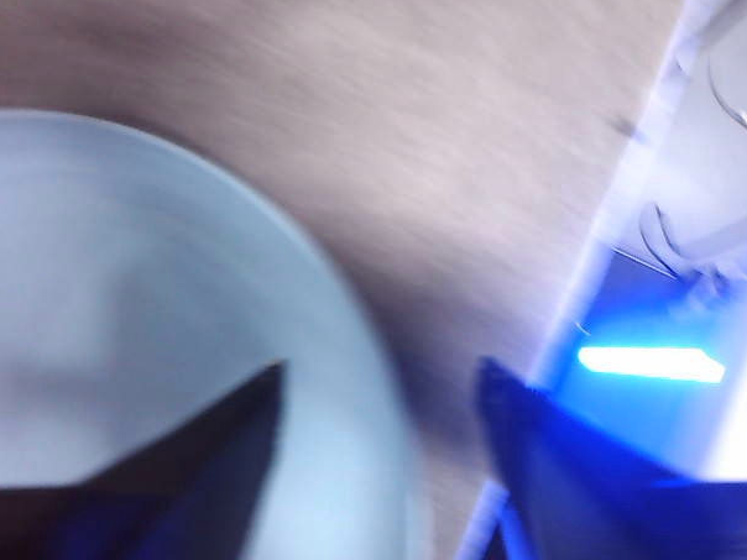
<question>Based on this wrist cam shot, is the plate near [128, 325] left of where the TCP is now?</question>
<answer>yep</answer>
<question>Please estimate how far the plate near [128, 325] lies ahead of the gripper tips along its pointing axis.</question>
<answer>0.034 m</answer>
